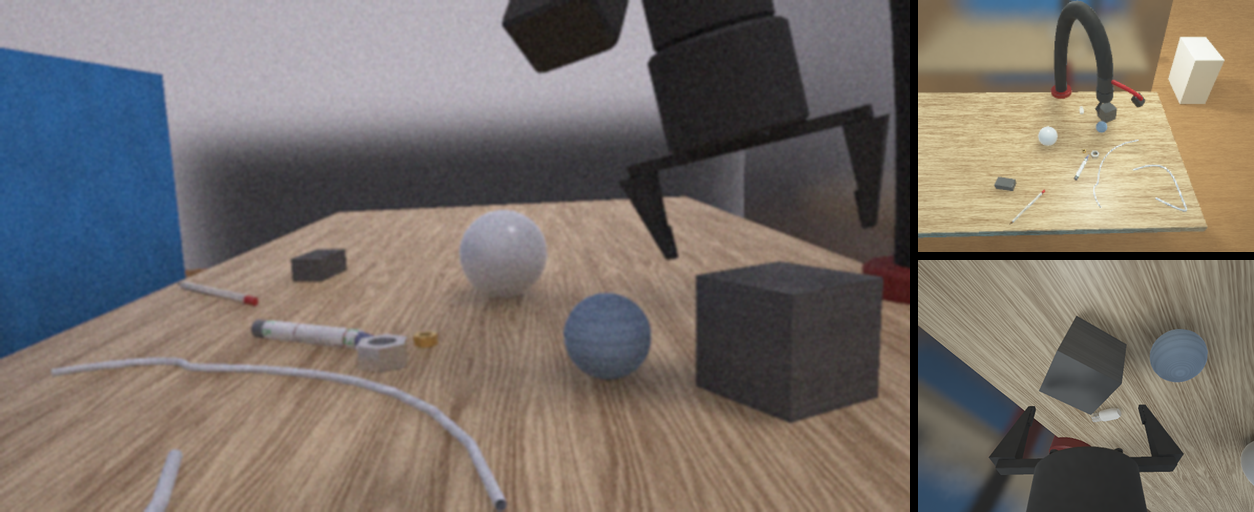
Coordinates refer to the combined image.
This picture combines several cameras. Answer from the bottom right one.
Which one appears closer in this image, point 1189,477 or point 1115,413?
point 1115,413

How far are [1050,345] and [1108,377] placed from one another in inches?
3.51

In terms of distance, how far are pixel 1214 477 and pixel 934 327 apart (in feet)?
1.591

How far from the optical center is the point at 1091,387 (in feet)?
0.495

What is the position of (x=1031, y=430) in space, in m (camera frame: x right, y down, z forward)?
(-0.125, 0.101, 0.430)

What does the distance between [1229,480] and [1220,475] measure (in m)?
0.025

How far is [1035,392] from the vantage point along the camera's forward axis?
0.266m

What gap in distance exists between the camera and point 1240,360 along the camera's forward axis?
16.2 cm

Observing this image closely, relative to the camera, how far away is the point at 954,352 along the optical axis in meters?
0.241

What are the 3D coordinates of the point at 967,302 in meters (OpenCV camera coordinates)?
(-0.115, -0.081, 0.184)

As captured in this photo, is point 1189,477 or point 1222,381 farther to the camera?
point 1189,477

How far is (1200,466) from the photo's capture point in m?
0.316

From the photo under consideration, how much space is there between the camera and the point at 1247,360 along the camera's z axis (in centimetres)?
16.1

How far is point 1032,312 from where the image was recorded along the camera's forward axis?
0.175 metres

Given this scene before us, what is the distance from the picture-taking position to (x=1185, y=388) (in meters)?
0.200

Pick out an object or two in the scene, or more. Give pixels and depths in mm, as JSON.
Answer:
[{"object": "plug", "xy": [1106, 414], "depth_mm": 248}, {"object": "block", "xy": [1085, 367], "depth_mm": 137}, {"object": "ball", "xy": [1178, 355], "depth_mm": 130}]

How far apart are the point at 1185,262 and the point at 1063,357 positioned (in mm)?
105

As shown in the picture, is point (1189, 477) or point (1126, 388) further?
point (1189, 477)
